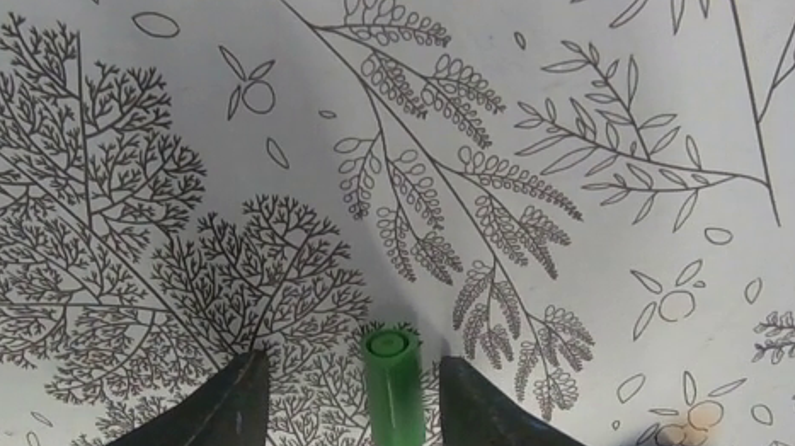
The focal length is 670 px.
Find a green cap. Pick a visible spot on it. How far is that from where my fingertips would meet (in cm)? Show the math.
Where the fingertips would meet: at (351, 371), depth ≈ 14.9 cm
Green cap: at (390, 388), depth ≈ 14.6 cm
Ahead = object depth − fingertip depth = 14.6 − 14.9 = -0.3 cm
Right of the fingertips ≈ 0.9 cm
Down from the fingertips ≈ 0.3 cm
Straight-line distance = √(ahead² + right² + down²) = √((-0.3)² + 0.9² + 0.3²) = 1.0 cm
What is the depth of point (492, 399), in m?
0.113
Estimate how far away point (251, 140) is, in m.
0.120
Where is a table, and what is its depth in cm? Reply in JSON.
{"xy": [82, 133], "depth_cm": 11.9}
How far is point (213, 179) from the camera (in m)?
0.125
